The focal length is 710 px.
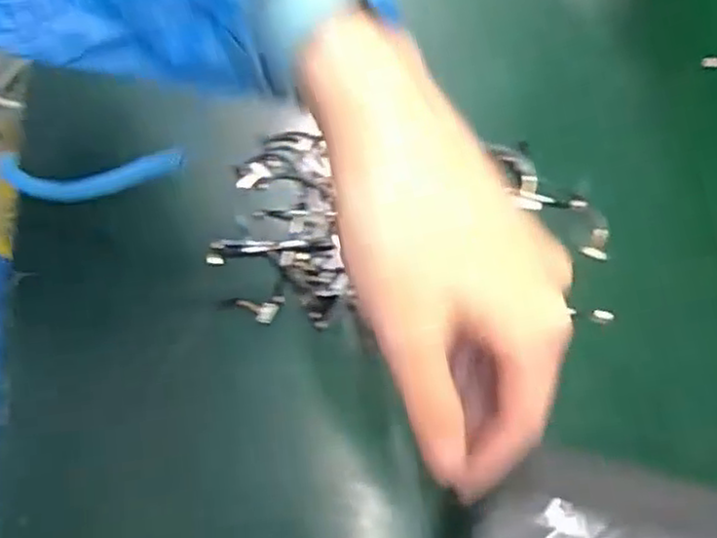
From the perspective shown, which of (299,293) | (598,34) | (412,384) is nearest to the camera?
(412,384)

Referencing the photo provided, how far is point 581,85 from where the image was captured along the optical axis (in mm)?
438

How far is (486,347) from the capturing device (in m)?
0.21

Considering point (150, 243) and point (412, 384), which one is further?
point (150, 243)

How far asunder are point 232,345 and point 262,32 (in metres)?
0.22

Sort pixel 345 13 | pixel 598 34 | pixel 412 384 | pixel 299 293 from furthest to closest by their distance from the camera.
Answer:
pixel 598 34, pixel 299 293, pixel 412 384, pixel 345 13

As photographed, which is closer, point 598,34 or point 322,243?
point 322,243

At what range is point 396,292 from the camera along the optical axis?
0.20 m

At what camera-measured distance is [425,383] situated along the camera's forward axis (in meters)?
0.21

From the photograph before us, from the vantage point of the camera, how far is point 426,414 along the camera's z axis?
214mm

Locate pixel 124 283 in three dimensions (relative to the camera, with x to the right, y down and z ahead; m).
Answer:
(-0.127, 0.008, 0.378)

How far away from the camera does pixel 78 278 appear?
0.38 m

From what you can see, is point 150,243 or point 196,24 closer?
point 196,24

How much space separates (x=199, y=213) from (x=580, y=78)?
245 millimetres

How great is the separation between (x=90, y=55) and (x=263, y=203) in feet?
0.56

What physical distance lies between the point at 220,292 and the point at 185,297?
0.02 metres

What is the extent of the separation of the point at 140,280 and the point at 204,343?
49 millimetres

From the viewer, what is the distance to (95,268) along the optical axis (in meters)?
0.38

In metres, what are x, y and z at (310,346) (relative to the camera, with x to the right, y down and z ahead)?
(-0.026, 0.041, 0.376)

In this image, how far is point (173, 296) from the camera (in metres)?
0.38

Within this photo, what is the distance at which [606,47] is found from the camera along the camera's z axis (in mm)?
435

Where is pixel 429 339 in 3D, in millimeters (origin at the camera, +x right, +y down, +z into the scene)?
(20, 20, 205)

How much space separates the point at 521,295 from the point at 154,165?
0.723 ft
